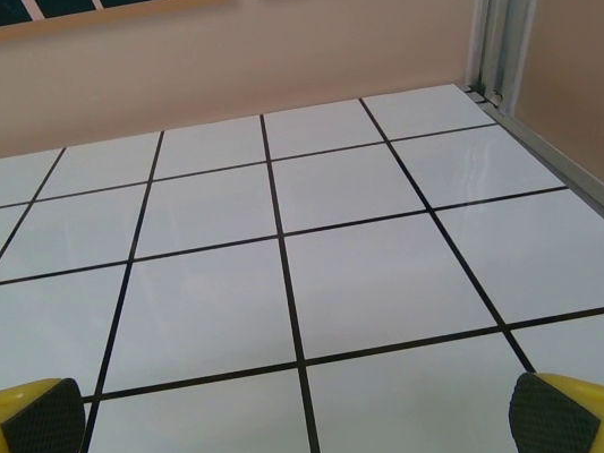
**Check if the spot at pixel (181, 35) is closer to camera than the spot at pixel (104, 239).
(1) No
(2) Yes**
(1)

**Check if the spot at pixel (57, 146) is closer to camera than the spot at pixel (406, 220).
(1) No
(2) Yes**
(1)

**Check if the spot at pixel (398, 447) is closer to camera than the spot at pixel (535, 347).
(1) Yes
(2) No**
(1)

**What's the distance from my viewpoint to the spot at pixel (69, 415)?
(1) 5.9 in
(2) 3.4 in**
(2)

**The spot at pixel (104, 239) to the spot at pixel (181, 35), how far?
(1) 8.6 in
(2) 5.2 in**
(1)

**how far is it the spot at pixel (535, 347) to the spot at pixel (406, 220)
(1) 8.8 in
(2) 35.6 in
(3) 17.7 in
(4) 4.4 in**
(4)

